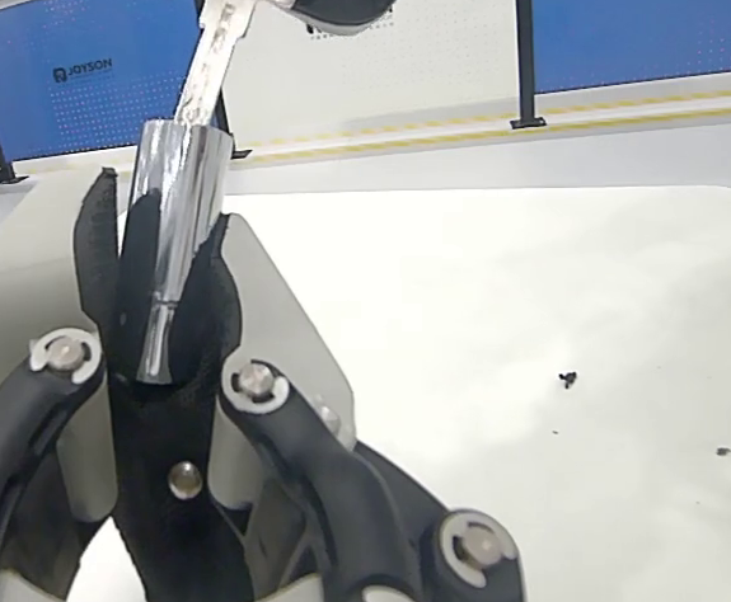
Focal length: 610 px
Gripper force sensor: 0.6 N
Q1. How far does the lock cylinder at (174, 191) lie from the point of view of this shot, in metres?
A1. Approximately 0.12 meters.

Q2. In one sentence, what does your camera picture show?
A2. It shows my gripper's fingers around a shiny metal cylinder with a key-like blade at its top, above a white surface.

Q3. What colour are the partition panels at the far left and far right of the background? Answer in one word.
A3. Blue

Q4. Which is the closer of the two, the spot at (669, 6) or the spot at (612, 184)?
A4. The spot at (612, 184) is nearer the lens.

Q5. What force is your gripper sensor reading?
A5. My gripper force sensor reads 0.6 N.

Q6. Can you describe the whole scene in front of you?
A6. My black and grey gripper is holding a shiny metal cylinder, with a key-like metal blade at its upper end. Beneath and beyond it is a white surface with a few small dark specks on it. In the background there are blue and pale panels with dark posts, and yellow striped lines along the floor.

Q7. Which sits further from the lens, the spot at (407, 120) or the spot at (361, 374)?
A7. The spot at (407, 120) is further away.

